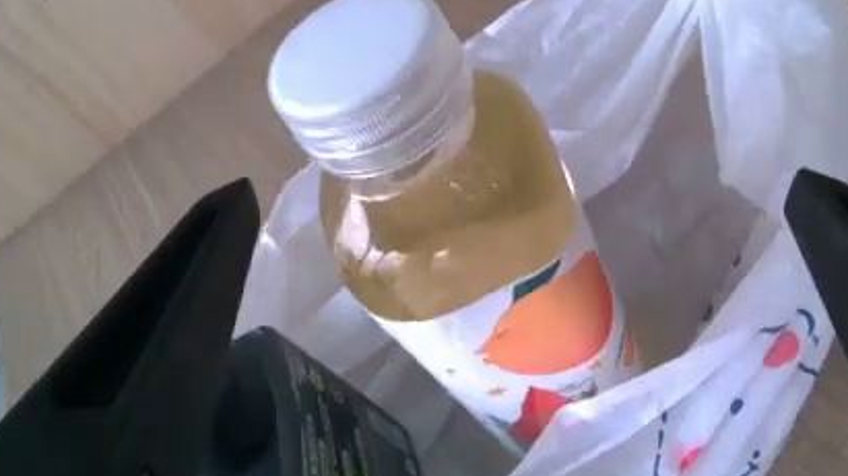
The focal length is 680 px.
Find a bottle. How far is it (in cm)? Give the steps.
Position in the image: (454, 223)
Edge pixels: (337, 260), (562, 167)
Size in pixels = √((562 - 337)² + (260 - 167)²) = 243 px
Physical size ≈ 6.0 cm
Distance = focal length · physical size / size in pixels = 680 · 6.0 / 243 = 16.8 cm
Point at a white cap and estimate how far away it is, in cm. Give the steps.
Position in the image: (368, 69)
Edge pixels: (293, 132), (448, 29)
Size in pixels = √((448 - 293)² + (132 - 29)²) = 186 px
Physical size ≈ 3.8 cm
Distance = focal length · physical size / size in pixels = 680 · 3.8 / 186 = 13.9 cm
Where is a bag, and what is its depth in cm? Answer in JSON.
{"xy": [679, 87], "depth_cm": 29.1}
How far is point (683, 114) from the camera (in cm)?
28.4
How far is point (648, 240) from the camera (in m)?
0.278
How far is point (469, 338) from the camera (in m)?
0.173
